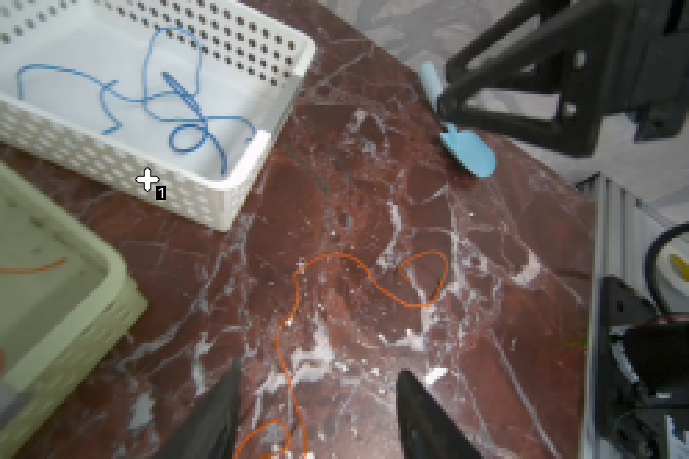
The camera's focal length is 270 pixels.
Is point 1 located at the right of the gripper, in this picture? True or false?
False.

